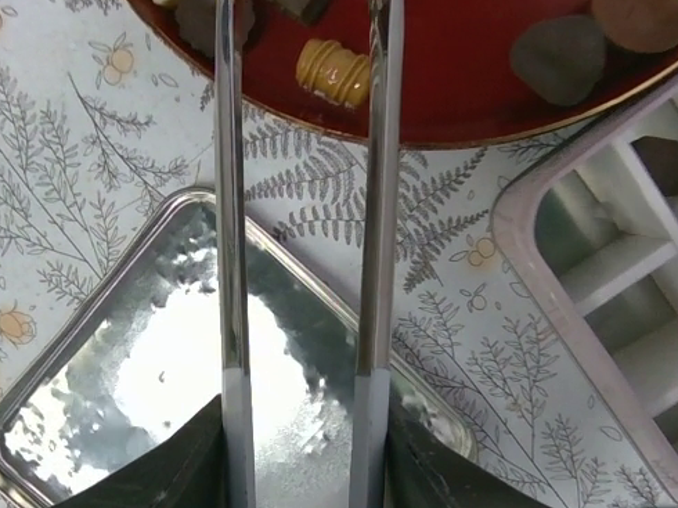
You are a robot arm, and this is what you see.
Please report the left/right offset of the red plate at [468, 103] from the gripper. Reply in plain English.
Just about 6.6 cm to the right.
From the tips of the fingers, how far forward along the approach axis is the red plate? Reply in plain English.
Around 14.8 cm to go.
